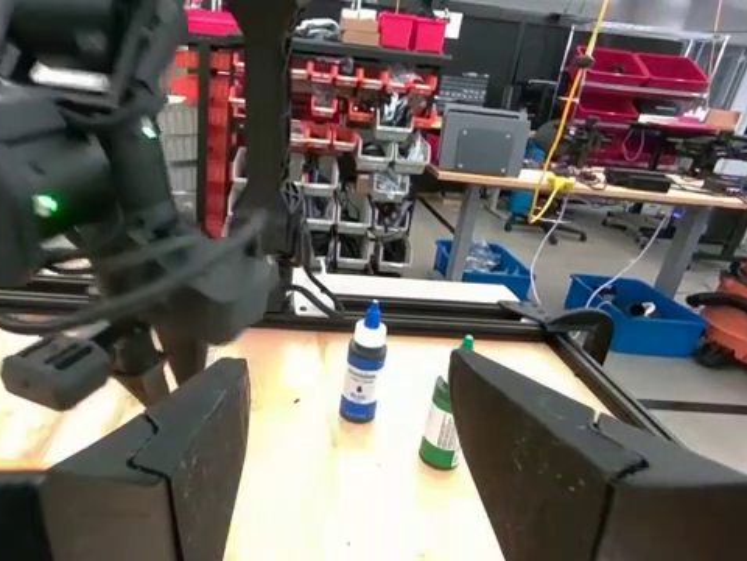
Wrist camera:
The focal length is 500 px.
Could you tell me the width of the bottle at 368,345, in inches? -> 1.3 in
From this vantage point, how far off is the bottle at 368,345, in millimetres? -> It's roughly 432 mm from the lens.
